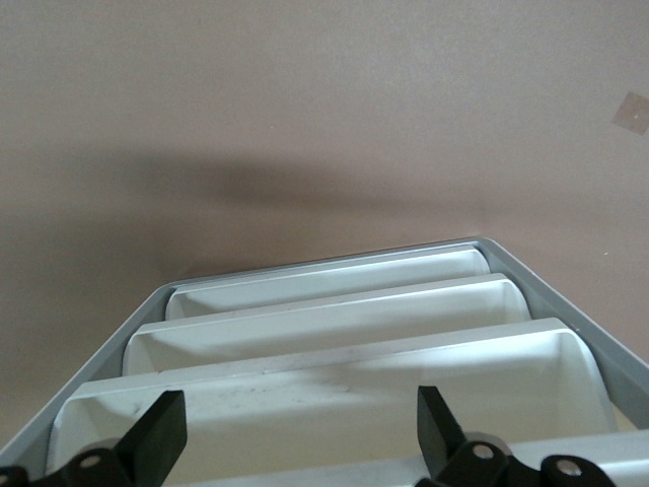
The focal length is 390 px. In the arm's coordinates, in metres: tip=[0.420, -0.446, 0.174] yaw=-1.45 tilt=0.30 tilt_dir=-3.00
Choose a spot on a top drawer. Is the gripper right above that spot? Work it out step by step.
Top drawer: pixel (335, 401)
Where the gripper would land: (305, 361)
Offset right in the picture ≈ 0.014 m
Offset up in the picture ≈ -0.021 m
Picture right, in the arm's axes = (cos(yaw), sin(yaw)) = (cos(-1.45), sin(-1.45)) = (0.121, -0.993)
Picture up, in the arm's axes = (-sin(yaw), cos(yaw)) = (0.993, 0.121)
Move = offset right × picture right + offset up × picture up = 0.014 × (0.121, -0.993) + (-0.021) × (0.993, 0.121) = (-0.019, -0.016) m
Target = tip + move = (0.420, -0.446) + (-0.019, -0.016) = (0.401, -0.462) m
Distance to move = √((-0.019)² + (-0.016)²) = 0.025 m
Lined up (within 0.02 m)? 0.025 ≥ 0.02, so no
